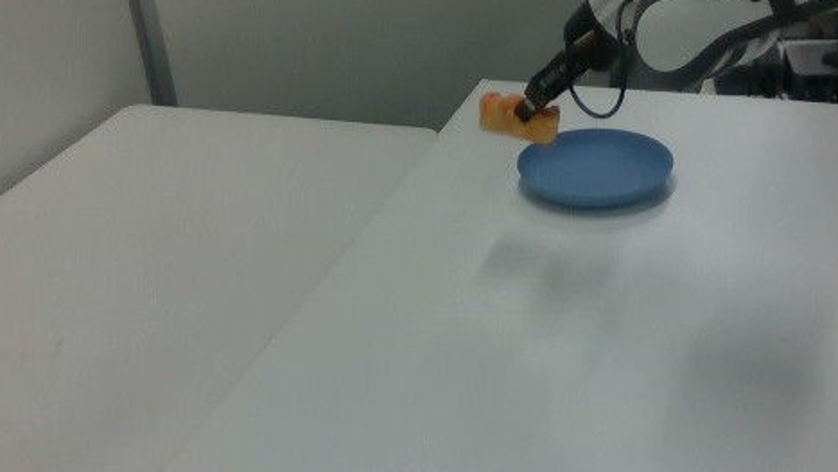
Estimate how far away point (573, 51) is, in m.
1.234
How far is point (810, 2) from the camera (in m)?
0.974
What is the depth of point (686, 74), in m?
1.063
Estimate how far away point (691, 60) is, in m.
1.048
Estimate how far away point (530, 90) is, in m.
1.291
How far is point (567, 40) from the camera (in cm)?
123.6
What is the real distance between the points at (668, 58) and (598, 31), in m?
0.190
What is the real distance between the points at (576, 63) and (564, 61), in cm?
1.6
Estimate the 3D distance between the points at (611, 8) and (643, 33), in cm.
12.6
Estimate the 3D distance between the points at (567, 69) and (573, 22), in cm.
5.1
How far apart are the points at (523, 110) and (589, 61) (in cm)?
12.8
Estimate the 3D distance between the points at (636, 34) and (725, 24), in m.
0.093
